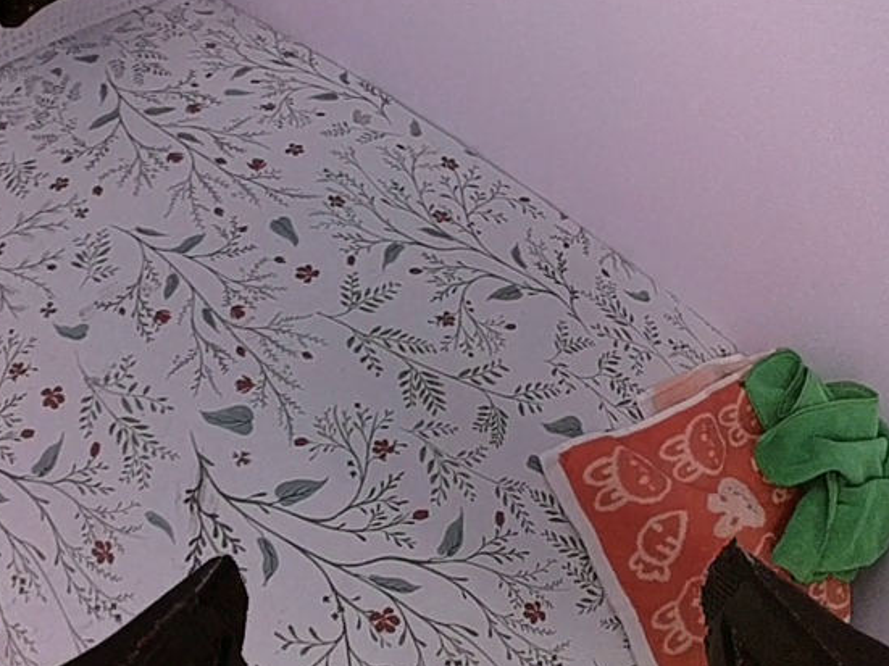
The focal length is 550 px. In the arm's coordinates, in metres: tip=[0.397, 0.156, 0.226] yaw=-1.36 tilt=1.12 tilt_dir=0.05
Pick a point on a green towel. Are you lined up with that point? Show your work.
Green towel: pixel (826, 442)
Where the gripper would land, going straight down: (354, 640)
Gap right in the picture ≈ 0.363 m
Gap up in the picture ≈ 0.124 m
Picture right, in the arm's axes = (cos(yaw), sin(yaw)) = (cos(-1.36), sin(-1.36)) = (0.209, -0.978)
Picture up, in the arm's axes = (-sin(yaw), cos(yaw)) = (0.978, 0.209)
Move = gap right · picture right + gap up · picture up = 0.363 · (0.209, -0.978) + 0.124 · (0.978, 0.209) = (0.197, -0.329) m
Target = tip + move = (0.397, 0.156) + (0.197, -0.329) = (0.594, -0.173) m
Distance to move = √(0.197² + (-0.329)²) = 0.383 m
Lined up (within 0.02 m)? 0.383 ≥ 0.02, so no
